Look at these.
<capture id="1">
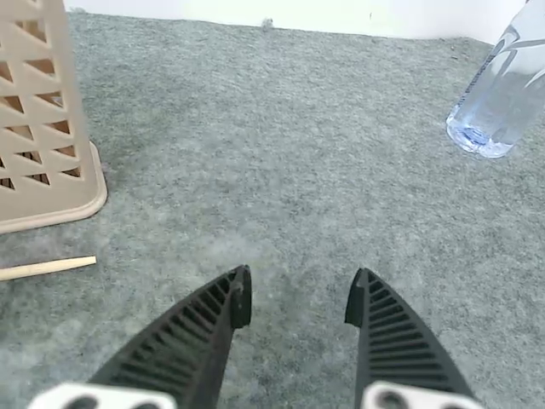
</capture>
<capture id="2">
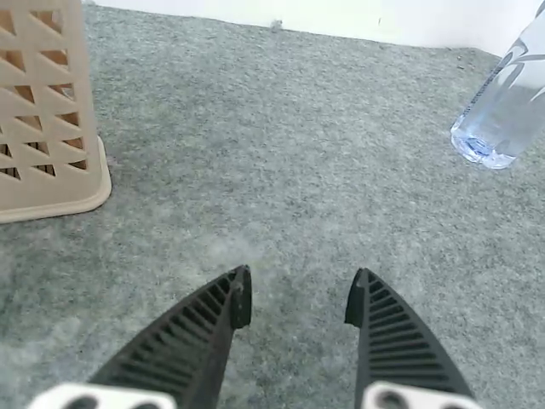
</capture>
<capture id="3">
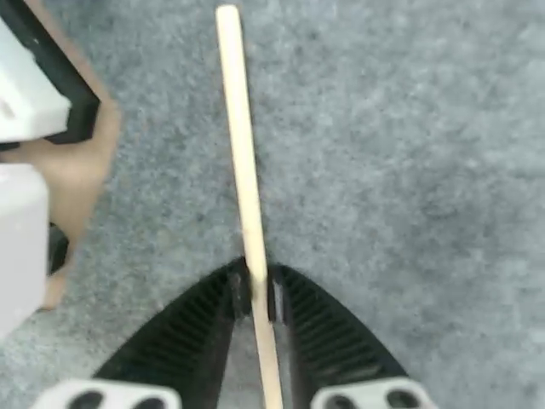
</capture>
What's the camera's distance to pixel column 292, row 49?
4.6 inches.
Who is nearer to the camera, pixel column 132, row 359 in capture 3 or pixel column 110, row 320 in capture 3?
Pixel column 132, row 359 in capture 3.
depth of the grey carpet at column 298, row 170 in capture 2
9.9 inches.
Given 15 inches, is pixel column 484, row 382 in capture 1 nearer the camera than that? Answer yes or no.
Yes.
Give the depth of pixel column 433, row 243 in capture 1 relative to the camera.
9.0 inches.
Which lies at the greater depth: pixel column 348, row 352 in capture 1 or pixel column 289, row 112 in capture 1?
Pixel column 289, row 112 in capture 1.
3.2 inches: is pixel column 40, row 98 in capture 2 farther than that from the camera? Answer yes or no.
Yes.
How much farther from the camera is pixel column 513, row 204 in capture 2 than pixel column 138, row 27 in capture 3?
5.8 inches.
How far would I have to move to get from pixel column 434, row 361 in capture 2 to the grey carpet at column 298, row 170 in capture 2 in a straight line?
6.9 inches.
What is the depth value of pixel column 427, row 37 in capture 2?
15.6 inches.
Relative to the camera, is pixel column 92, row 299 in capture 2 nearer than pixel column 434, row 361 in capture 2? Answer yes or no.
No.
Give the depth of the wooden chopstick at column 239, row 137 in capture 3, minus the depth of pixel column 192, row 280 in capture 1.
-2.9 inches.
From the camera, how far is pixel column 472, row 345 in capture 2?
7.7 inches.
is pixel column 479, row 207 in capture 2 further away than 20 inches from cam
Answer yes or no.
No.
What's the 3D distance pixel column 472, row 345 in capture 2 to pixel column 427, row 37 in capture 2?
12.5 inches.
